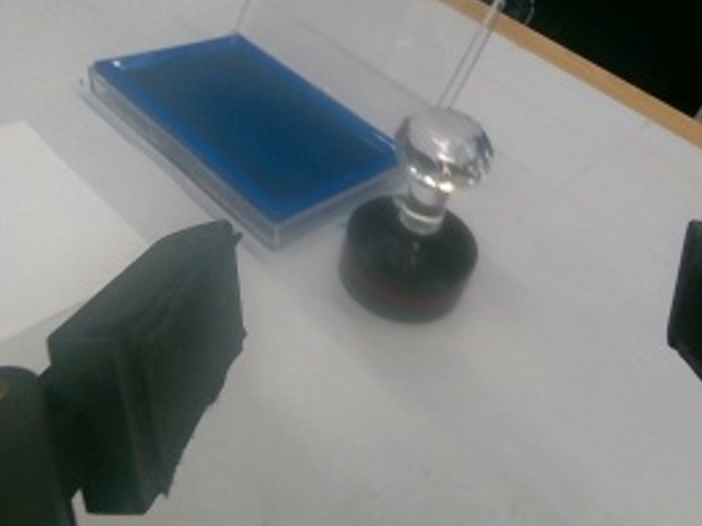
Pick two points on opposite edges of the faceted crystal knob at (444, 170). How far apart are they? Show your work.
Actual span: about 2.7 cm
Opposite edges: (409, 173), (489, 168)
Span in pixels = sqrt((489 - 409)^2 + (173 - 168)^2) = 80 px
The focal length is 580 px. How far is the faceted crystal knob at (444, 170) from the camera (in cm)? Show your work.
Distance from the camera = focal length * actual span / span in pixels = 580 * 2.7 / 80 = 19.6 cm
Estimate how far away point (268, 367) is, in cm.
19.5
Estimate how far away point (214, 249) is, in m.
0.08
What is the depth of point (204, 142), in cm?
25.2
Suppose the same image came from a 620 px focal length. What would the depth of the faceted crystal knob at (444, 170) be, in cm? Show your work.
Distance from the camera = focal length * actual span / span in pixels = 620 * 2.7 / 80 = 20.9 cm
